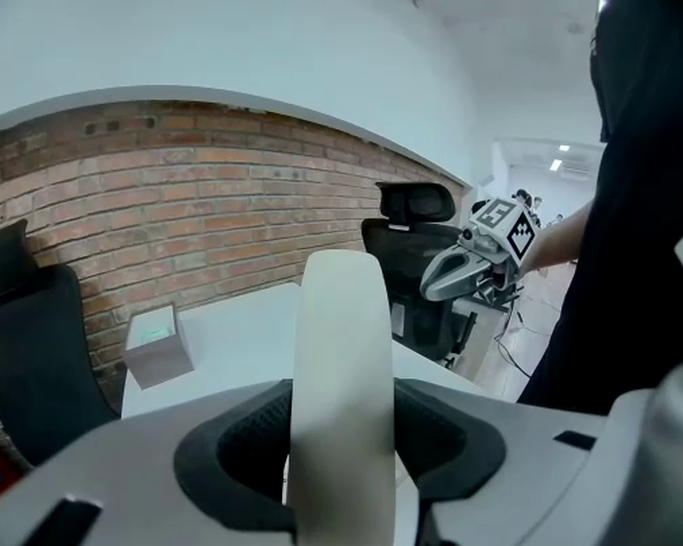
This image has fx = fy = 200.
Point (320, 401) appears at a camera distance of 10 centimetres.
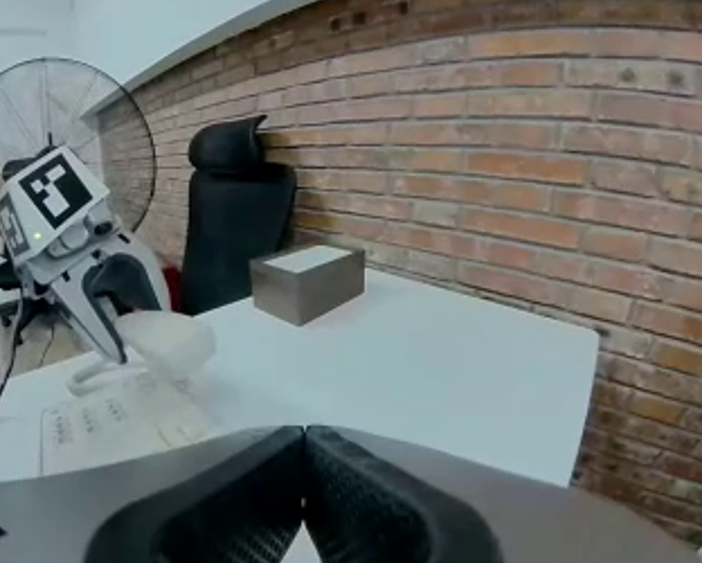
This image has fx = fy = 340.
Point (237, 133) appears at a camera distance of 88 centimetres.
